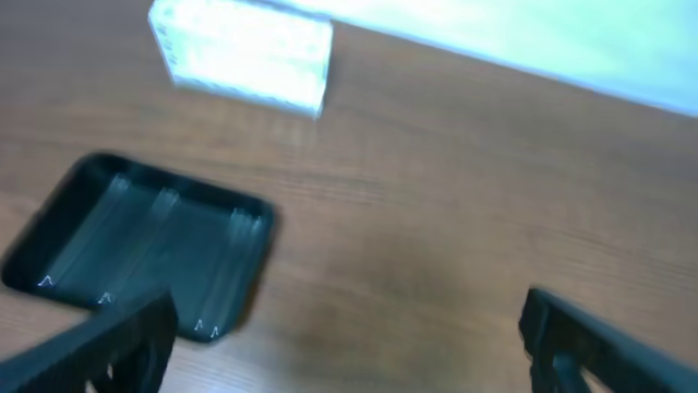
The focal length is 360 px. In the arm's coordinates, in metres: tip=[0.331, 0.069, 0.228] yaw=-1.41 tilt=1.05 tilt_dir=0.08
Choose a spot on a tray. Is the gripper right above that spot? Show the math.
Tray: pixel (143, 251)
Going straight down, the gripper lands at: (306, 381)
Offset right in the image ≈ -0.160 m
Offset up in the image ≈ 0.102 m
Image right, in the arm's axes = (cos(yaw), sin(yaw)) = (cos(-1.41), sin(-1.41)) = (0.160, -0.987)
Image up, in the arm's axes = (-sin(yaw), cos(yaw)) = (0.987, 0.160)
Move = offset right × image right + offset up × image up = -0.160 × (0.160, -0.987) + 0.102 × (0.987, 0.160) = (0.075, 0.174) m
New position = tip + move = (0.331, 0.069) + (0.075, 0.174) = (0.406, 0.243) m
Distance to move = √(0.075² + 0.174²) = 0.189 m
Lined up (within 0.02 m)? 0.189 ≥ 0.02, so no
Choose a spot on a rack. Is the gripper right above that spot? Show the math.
Rack: pixel (241, 55)
Going straight down, the gripper lands at: (306, 381)
Offset right in the image ≈ -0.097 m
Offset up in the image ≈ 0.300 m
Image right, in the arm's axes = (cos(yaw), sin(yaw)) = (cos(-1.41), sin(-1.41)) = (0.160, -0.987)
Image up, in the arm's axes = (-sin(yaw), cos(yaw)) = (0.987, 0.160)
Move = offset right × image right + offset up × image up = -0.097 × (0.160, -0.987) + 0.300 × (0.987, 0.160) = (0.281, 0.144) m
New position = tip + move = (0.331, 0.069) + (0.281, 0.144) = (0.612, 0.213) m
Distance to move = √(0.281² + 0.144²) = 0.316 m
Lined up (within 0.02 m)? 0.316 ≥ 0.02, so no
